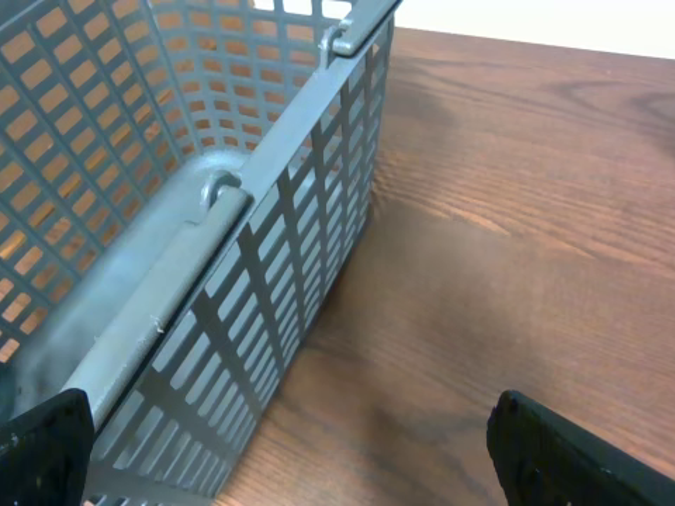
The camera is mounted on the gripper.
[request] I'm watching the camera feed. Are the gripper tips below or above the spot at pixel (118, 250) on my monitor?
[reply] below
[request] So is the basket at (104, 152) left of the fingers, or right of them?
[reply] left
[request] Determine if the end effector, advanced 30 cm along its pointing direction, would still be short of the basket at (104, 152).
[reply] yes
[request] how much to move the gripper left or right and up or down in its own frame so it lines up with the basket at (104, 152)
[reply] 17.3 cm to the left, then 3.1 cm down
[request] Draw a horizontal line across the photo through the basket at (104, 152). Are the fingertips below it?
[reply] yes
